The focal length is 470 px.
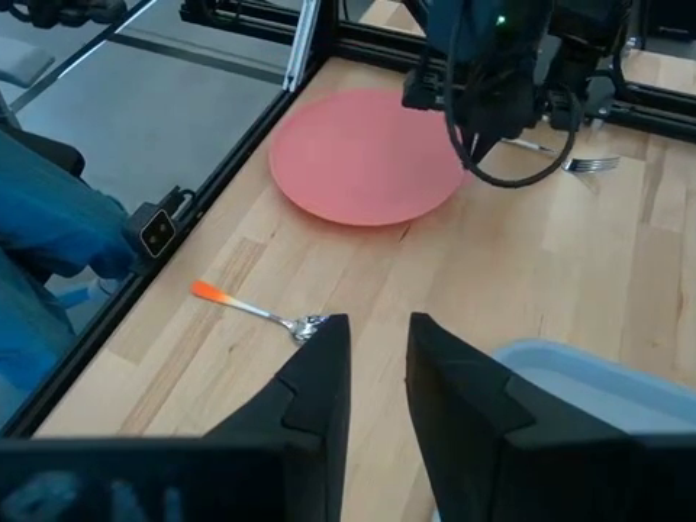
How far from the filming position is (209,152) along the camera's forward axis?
1980 mm

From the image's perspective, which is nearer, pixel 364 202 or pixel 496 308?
pixel 496 308

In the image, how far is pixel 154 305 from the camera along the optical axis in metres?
0.495

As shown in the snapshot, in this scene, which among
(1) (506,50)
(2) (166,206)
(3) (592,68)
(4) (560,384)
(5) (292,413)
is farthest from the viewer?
(3) (592,68)

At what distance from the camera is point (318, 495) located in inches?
2.36

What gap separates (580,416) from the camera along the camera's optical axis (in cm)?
6.3

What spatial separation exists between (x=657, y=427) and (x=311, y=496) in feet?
1.568

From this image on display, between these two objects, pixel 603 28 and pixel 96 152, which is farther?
pixel 96 152

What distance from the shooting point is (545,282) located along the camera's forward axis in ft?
1.667

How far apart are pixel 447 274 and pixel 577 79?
31.1cm

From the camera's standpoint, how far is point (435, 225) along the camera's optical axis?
0.552 metres

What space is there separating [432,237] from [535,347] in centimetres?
16.4

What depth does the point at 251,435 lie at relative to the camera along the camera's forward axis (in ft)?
0.181

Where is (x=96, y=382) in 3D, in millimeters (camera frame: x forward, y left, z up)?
(448, 248, -119)

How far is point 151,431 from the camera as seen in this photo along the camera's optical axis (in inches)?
16.61

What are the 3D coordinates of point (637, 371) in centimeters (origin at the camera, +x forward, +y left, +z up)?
(43.6, -26.2, -10.1)

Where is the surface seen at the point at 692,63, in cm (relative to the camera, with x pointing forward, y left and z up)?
(70.7, -50.4, 29.0)

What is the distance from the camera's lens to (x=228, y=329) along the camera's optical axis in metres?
0.479

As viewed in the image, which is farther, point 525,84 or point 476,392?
point 525,84

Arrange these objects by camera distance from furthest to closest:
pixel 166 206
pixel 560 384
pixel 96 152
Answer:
pixel 96 152
pixel 166 206
pixel 560 384

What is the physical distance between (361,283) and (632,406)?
277 mm

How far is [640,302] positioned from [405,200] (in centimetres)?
27.0

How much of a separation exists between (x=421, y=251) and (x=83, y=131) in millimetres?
2099
